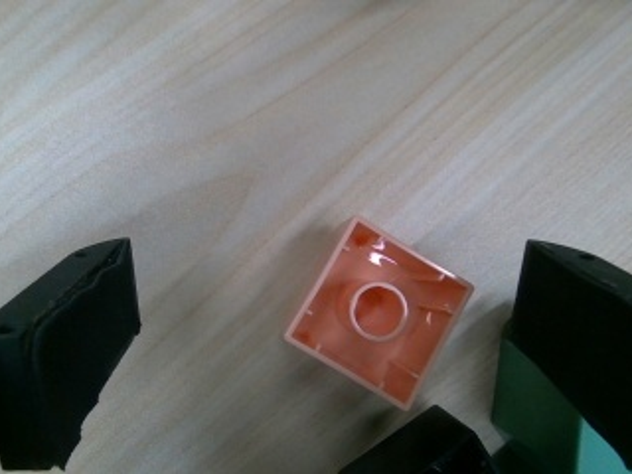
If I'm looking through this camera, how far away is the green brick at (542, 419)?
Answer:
3.8 in
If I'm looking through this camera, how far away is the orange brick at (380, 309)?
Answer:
4.2 in
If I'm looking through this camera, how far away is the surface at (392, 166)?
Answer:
4.9 in
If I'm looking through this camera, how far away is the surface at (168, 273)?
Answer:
4.4 in
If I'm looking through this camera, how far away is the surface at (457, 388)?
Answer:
4.8 in
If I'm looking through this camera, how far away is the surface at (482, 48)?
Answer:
5.1 in
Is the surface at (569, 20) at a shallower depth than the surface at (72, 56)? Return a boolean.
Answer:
false
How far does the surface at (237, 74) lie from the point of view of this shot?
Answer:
4.7 in
